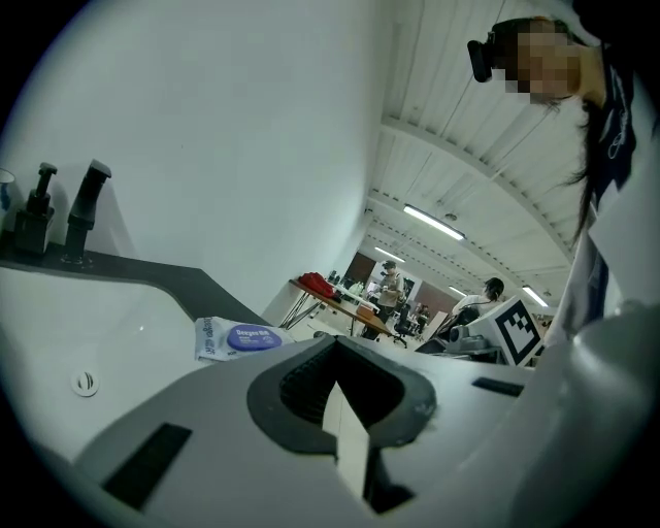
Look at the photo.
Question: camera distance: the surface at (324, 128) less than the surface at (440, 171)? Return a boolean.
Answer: True

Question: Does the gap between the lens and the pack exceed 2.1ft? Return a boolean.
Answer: False

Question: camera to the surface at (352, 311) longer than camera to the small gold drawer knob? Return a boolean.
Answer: I can't see the small gold drawer knob here.

